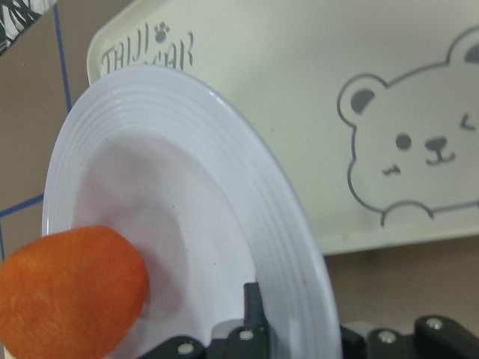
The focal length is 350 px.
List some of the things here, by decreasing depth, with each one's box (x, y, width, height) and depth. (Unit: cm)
1. cream bear tray: [87, 0, 392, 254]; 22.8 cm
2. orange plush toy: [0, 226, 148, 133]; 17.3 cm

